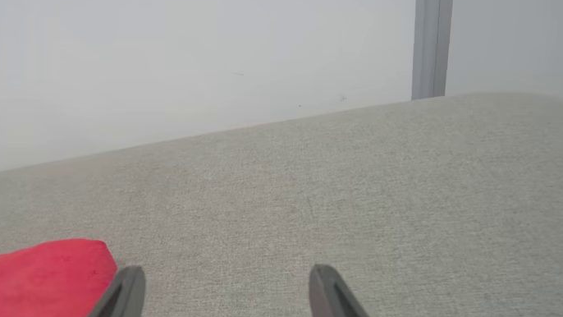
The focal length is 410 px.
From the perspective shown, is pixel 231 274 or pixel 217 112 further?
pixel 217 112

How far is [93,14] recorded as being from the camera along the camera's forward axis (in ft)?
1.882

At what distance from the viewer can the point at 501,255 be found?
0.255m

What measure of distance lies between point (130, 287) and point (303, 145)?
0.323m

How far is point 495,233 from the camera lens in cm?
27.2

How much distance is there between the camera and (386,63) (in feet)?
2.126

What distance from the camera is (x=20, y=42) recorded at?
0.578m

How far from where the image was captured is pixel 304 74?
2.118 feet

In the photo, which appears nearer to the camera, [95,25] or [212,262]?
[212,262]

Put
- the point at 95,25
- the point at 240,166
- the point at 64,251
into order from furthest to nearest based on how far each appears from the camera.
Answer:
1. the point at 95,25
2. the point at 240,166
3. the point at 64,251

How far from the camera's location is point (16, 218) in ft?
1.140

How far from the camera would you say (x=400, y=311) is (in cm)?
22.4

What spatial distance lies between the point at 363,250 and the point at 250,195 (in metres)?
0.105

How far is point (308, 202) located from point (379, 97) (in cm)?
39.8

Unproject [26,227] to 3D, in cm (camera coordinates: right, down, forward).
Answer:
(-22.9, 6.1, 32.8)

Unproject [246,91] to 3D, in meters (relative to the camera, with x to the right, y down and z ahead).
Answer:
(-0.056, -0.105, 0.649)

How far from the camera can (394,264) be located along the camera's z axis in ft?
0.834

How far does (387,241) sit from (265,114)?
0.428 m

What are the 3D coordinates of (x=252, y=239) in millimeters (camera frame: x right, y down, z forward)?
(-20, 57, 283)

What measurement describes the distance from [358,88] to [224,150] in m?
0.318

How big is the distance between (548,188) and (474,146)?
7.4 centimetres

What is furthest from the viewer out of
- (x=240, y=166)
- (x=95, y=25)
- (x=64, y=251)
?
(x=95, y=25)
